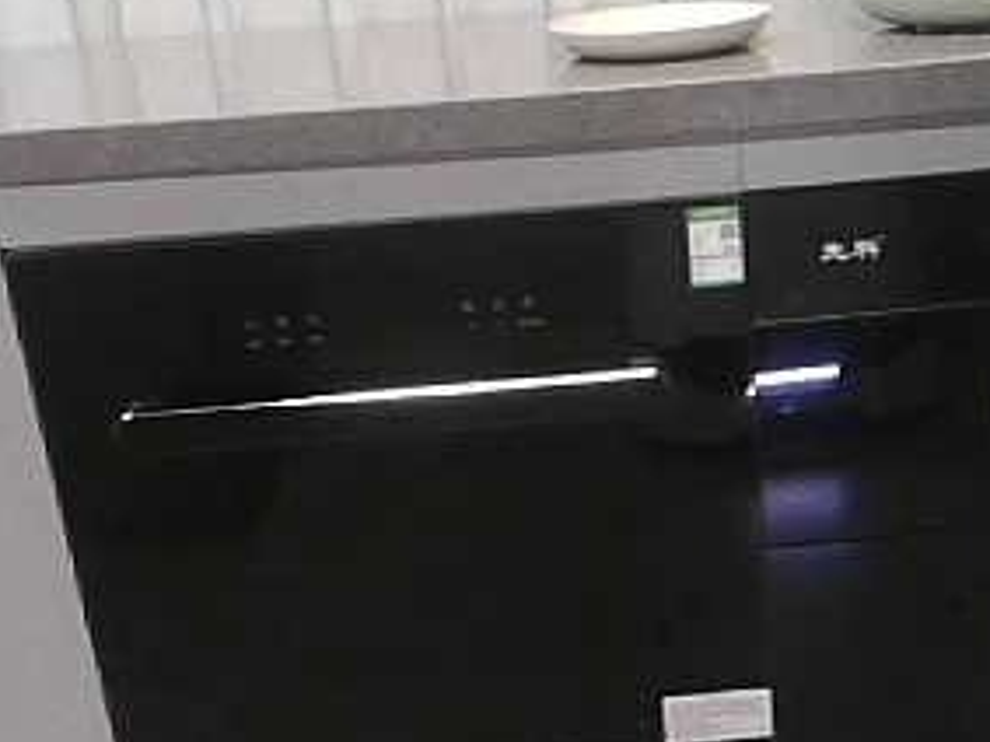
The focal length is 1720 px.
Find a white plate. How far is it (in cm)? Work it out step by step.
Pixel: (690, 26)
Edge pixels: (554, 37), (760, 25)
Size in the image = sqrt((760 - 554)^2 + (37 - 25)^2) = 206 px
True size: about 17.4 cm
Depth = focal length * true size / size in the image = 1720 * 17.4 / 206 = 145.3 cm
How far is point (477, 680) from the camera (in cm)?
153.6
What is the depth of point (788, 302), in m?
1.422
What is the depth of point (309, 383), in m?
1.417
